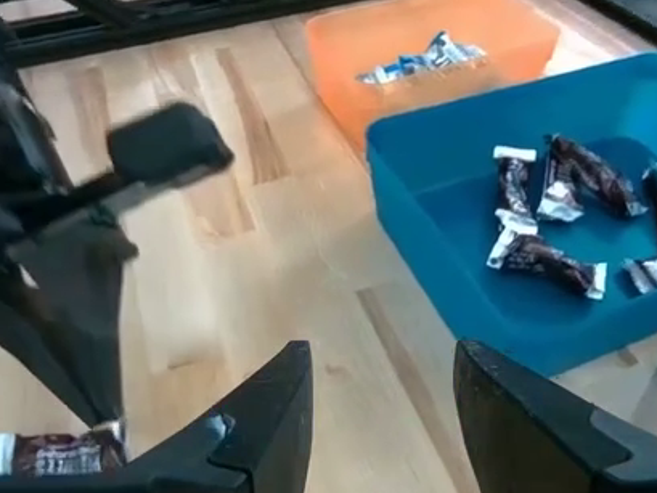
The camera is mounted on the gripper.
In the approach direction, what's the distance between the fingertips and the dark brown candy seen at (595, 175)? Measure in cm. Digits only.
27.3

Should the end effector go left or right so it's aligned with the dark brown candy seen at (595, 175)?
right

